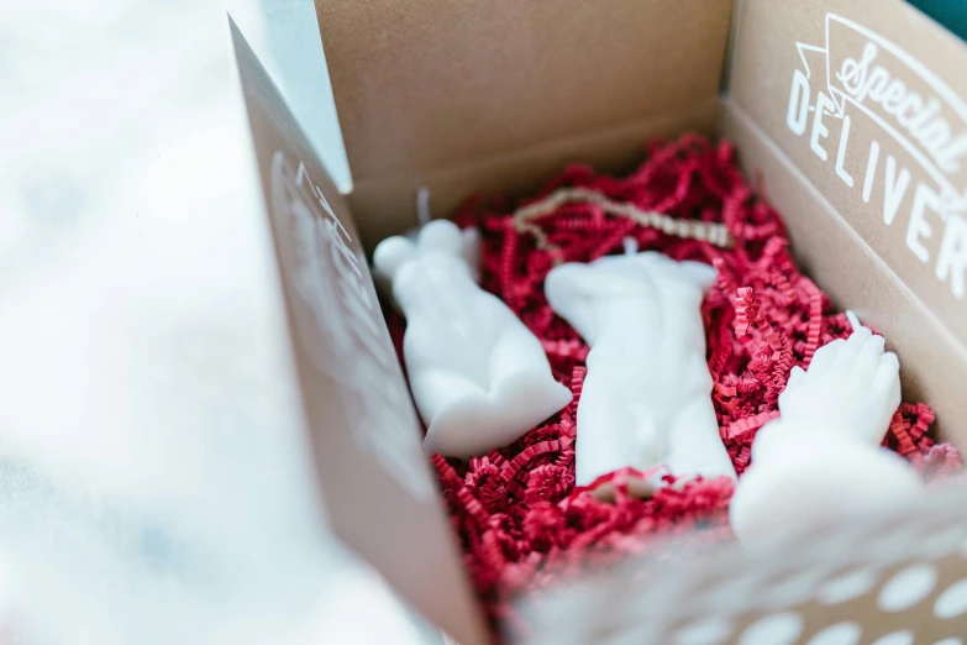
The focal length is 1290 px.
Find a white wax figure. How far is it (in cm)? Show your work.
Position in the image: (641, 366)
Edges: (626, 247), (656, 482)
Size in pixels = √((656 − 626)² + (482 − 247)²) = 237 px
True size ≈ 8.5 cm
Depth = focal length × true size / size in pixels = 1290 × 8.5 / 237 = 46.3 cm
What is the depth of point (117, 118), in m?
0.555
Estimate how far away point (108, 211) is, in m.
0.539
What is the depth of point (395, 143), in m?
0.533
